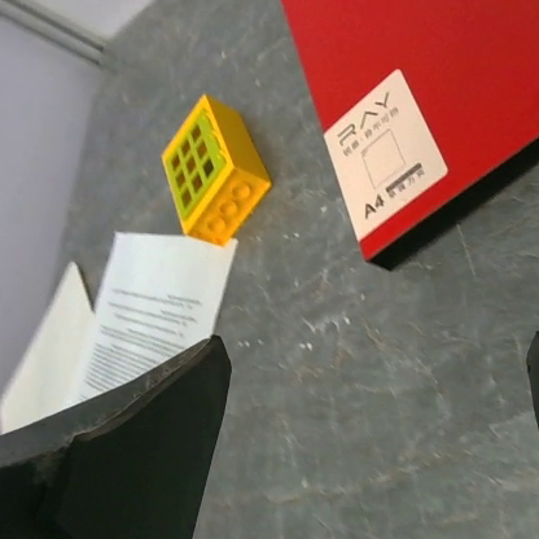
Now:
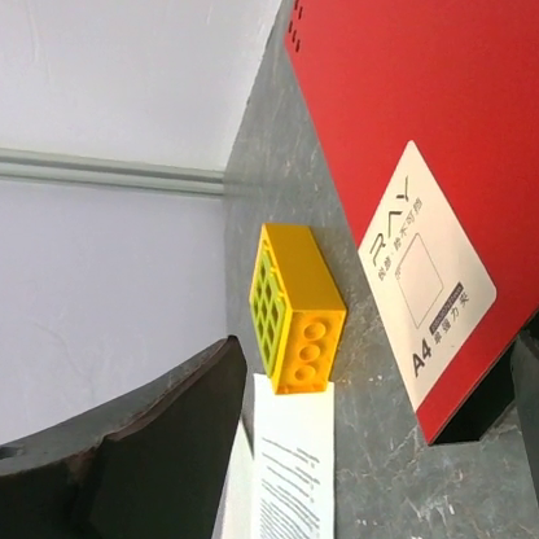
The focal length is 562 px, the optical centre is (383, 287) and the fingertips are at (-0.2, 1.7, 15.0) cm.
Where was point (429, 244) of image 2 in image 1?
[398, 137]
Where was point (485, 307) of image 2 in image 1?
[435, 180]
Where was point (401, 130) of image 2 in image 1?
[390, 60]
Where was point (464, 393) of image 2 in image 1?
[403, 230]
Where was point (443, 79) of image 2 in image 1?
[434, 37]
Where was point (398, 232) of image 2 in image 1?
[371, 126]
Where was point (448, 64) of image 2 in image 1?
[441, 29]
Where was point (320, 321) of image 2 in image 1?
[247, 186]
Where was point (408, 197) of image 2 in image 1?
[386, 105]
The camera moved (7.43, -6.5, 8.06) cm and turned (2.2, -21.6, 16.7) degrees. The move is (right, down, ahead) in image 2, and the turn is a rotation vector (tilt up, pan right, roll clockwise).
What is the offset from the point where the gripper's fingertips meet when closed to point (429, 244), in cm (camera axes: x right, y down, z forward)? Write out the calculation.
Match in image 1: (398, 137)
Lens distortion: small
Corrected for the turn = (398, 137) rotated by (-2.2, 21.6, -16.7) degrees = (573, 120)
Disparity in x = 573 − 429 = 144 px
Pixels from centre = 573 − 383 = 190 px
Depth = (focal length × move right − pixels from centre × move ahead) / disparity = (562 × 7.43 − 190 × 8.06) / 144 = (4175.66 − 1531.4) / 144 = 2644.26 / 144 = 18.4 cm
Right of the camera = (x − centre x) × depth / focal length = (429 − 383) × 18.4 / 562 = 1.5 cm
Down from the camera = (y − centre y) × depth / focal length = (244 − 287) × 18.4 / 562 = -1.4 cm
Offset = (right, down, depth) − fingertips = (1.5, -1.4, 18.4) − (-0.2, 1.7, 15.0) = (1.7, -3.1, 3.4) cm
Between the fingers? no
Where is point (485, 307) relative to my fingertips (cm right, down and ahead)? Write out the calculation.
Match in image 1: (435, 180)
Lens distortion: small
Corrected for the turn = (435, 180) rotated by (-2.2, 21.6, -16.7) degrees = (628, 148)
Disparity in y = 148 − 307 = -159 px
Pixels from centre = 148 − 287 = -139 px
Depth = (focal length × move down − pixels from centre × move ahead) / disparity = (562 × (-6.5) − (-139) × 8.06) / (-159) = (-3653 − (-1120.34)) / (-159) = -2532.66 / (-159) = 15.9 cm
Right of the camera = (x − centre x) × depth / focal length = (485 − 383) × 15.9 / 562 = 2.9 cm
Down from the camera = (y − centre y) × depth / focal length = (307 − 287) × 15.9 / 562 = 0.6 cm
Offset = (right, down, depth) − fingertips = (2.9, 0.6, 15.9) − (-0.2, 1.7, 15.0) = (3.1, -1.1, 0.9) cm
Between the fingers? maybe
